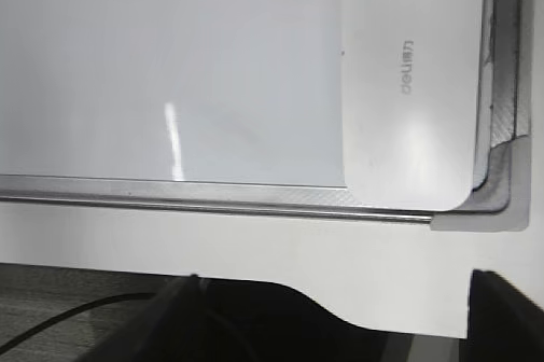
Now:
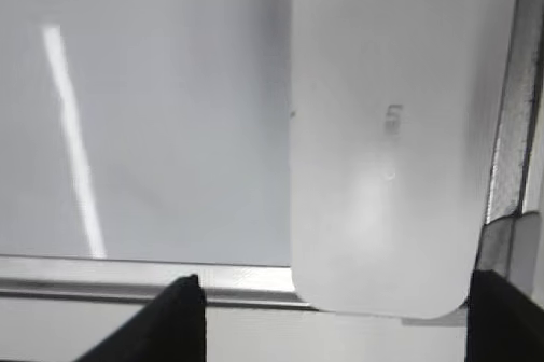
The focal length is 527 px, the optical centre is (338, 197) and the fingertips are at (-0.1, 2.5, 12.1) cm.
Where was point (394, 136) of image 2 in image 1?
[409, 62]
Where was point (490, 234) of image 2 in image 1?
[494, 155]
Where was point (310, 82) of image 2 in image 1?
[353, 27]
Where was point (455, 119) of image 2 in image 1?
[450, 48]
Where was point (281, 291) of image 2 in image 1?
[342, 204]
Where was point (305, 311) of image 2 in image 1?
[361, 221]
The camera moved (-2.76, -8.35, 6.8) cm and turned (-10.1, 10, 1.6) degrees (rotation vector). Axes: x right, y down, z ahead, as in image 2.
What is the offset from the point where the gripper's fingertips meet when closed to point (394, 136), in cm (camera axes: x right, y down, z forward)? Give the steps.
Match in image 1: (409, 62)
Lens distortion: small
With the camera's turn undone = (409, 62) rotated by (10.1, -10, -1.6) degrees = (313, -42)
Shift in y = -42 − 136 = -178 px
Pixels from centre = -42 − 197 = -239 px
Depth = (focal length × move down − pixels from centre × move ahead) / shift = (527 × (-8.35) − (-239) × 6.8) / (-178) = (-4400.45 − (-1625.2)) / (-178) = -2775.25 / (-178) = 15.6 cm
Right of the camera = (x − centre x) × depth / focal length = (394 − 338) × 15.6 / 527 = 1.7 cm
Down from the camera = (y − centre y) × depth / focal length = (136 − 197) × 15.6 / 527 = -1.8 cm
Offset = (right, down, depth) − fingertips = (1.7, -1.8, 15.6) − (-0.1, 2.5, 12.1) = (1.8, -4.3, 3.5) cm
Would the fingertips close on that exact spot? no
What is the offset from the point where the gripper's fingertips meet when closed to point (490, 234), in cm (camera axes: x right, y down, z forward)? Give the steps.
Match in image 1: (494, 155)
Lens distortion: small
With the camera's turn undone = (494, 155) rotated by (10.1, -10, -1.6) degrees = (398, 59)
Shift in y = 59 − 234 = -175 px
Pixels from centre = 59 − 197 = -138 px
Depth = (focal length × move down − pixels from centre × move ahead) / shift = (527 × (-8.35) − (-138) × 6.8) / (-175) = (-4400.45 − (-938.4)) / (-175) = -3462.05 / (-175) = 19.8 cm
Right of the camera = (x − centre x) × depth / focal length = (490 − 338) × 19.8 / 527 = 5.7 cm
Down from the camera = (y − centre y) × depth / focal length = (234 − 197) × 19.8 / 527 = 1.4 cm
Offset = (right, down, depth) − fingertips = (5.7, 1.4, 19.8) − (-0.1, 2.5, 12.1) = (5.8, -1.1, 7.7) cm
Would the fingertips close on that exact spot? no
